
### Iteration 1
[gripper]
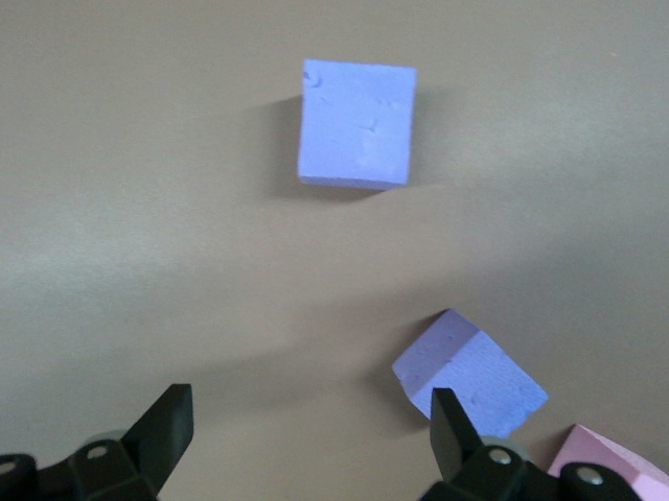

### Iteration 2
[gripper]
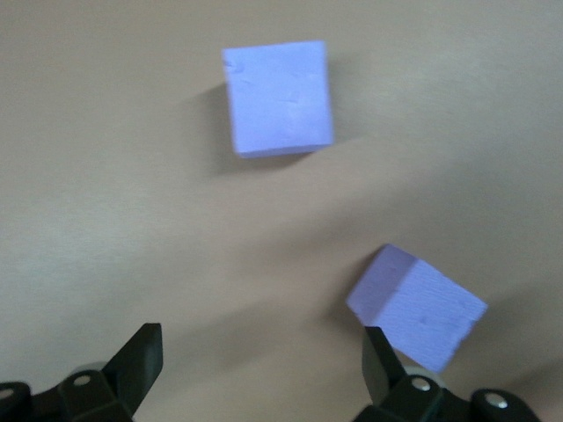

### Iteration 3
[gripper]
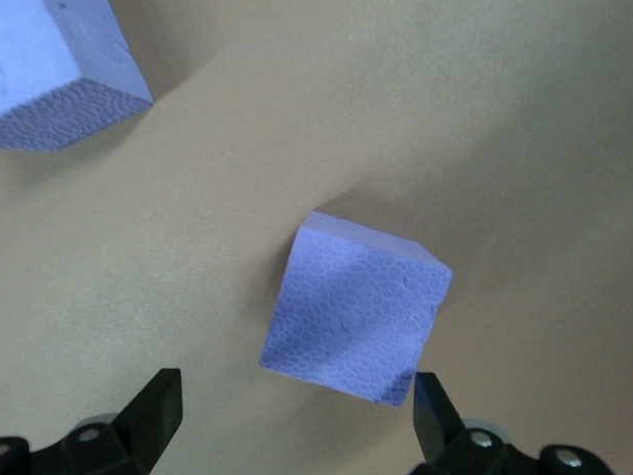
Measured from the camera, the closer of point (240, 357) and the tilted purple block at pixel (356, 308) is the tilted purple block at pixel (356, 308).
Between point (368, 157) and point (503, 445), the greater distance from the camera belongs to point (368, 157).
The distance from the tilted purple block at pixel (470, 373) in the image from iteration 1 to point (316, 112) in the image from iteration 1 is 0.168 m.
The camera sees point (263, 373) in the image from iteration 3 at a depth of 0.216 m.
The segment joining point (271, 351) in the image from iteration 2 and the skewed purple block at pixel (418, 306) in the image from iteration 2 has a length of 0.125 m.
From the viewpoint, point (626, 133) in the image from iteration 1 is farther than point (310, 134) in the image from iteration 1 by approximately 0.065 m.
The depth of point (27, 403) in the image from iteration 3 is 0.225 m.
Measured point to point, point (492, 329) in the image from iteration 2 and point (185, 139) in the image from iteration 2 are 0.298 m apart.
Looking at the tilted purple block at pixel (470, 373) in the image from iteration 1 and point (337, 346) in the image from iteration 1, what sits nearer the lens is the tilted purple block at pixel (470, 373) in the image from iteration 1.
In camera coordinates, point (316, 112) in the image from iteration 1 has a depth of 0.215 m.
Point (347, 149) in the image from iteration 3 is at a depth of 0.195 m.
